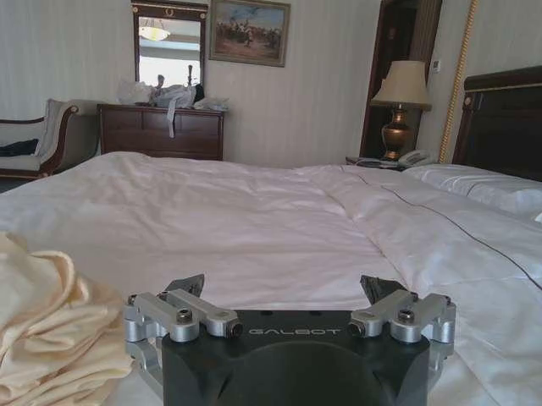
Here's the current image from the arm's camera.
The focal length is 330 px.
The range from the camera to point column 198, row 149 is 325.1 centimeters.
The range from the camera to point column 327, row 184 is 134.8 centimeters.
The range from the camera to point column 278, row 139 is 379.1 centimeters.
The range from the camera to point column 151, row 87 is 330.8 centimeters.
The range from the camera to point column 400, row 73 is 235.7 centimeters.
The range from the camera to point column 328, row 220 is 92.2 centimeters.
